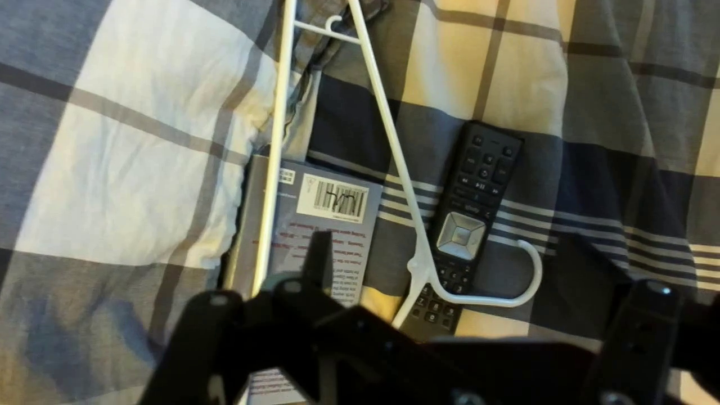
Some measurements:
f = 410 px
Name the side of the barcode where the black remote isn't, left or right.
1) right
2) left
2)
Suppose a light puff of air blows the barcode slightly toward the camera's left. Do the barcode and the black remote end up closer together or further apart?
1) further apart
2) closer together
1)
